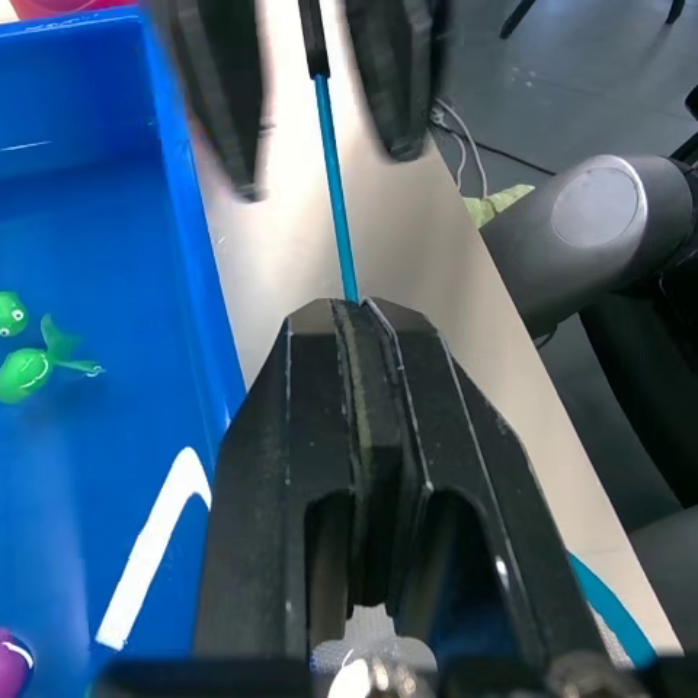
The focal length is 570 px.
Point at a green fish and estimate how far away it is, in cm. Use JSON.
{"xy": [25, 371], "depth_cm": 21.0}
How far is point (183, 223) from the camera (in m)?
0.176
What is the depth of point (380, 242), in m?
0.282
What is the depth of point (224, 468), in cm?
5.9
